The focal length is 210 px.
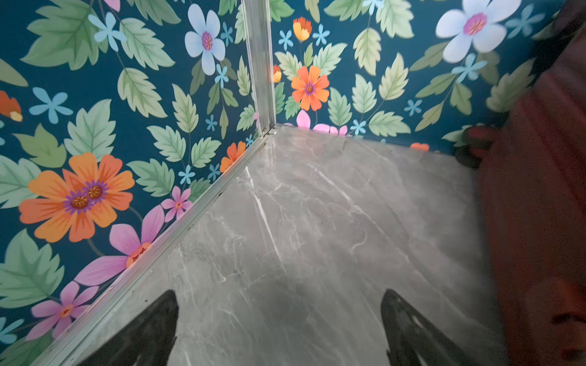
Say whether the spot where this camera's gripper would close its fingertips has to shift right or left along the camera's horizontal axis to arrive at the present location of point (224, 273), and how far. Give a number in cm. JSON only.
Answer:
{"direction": "left", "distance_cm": 6.8}

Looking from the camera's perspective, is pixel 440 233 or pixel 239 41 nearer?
pixel 440 233

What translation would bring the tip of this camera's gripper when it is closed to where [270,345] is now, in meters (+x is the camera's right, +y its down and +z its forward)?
(-0.010, 0.087, 0.092)

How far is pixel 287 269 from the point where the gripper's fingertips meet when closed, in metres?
0.15

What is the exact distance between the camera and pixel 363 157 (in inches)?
15.34

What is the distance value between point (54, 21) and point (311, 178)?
33.3 cm

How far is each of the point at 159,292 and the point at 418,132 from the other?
48.0 cm

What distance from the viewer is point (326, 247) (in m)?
0.26

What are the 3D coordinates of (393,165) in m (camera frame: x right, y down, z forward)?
(0.201, -0.032, 0.367)

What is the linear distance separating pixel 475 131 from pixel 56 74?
0.56m

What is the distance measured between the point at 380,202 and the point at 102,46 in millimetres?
385

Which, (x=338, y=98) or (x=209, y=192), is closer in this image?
(x=209, y=192)

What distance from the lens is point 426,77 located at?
0.34 m

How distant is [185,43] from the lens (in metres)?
0.29

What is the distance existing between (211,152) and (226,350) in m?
0.29

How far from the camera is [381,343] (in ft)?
0.60

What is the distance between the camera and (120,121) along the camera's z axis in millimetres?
246

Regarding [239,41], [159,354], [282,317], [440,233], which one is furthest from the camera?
[239,41]

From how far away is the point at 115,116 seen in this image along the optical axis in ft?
0.79

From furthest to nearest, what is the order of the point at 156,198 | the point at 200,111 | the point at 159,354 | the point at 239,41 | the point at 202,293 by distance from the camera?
the point at 239,41
the point at 200,111
the point at 156,198
the point at 202,293
the point at 159,354

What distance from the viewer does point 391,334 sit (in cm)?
8.5

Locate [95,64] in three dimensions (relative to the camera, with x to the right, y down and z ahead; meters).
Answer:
(-0.197, -0.120, 0.213)

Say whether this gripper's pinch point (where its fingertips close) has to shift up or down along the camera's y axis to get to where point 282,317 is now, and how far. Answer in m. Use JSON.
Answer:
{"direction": "down", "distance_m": 0.072}

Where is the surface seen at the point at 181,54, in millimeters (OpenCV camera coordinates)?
(-147, -177, 293)

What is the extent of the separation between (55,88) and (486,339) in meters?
0.45

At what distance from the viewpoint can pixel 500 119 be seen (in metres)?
0.33

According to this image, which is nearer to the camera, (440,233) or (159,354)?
(159,354)
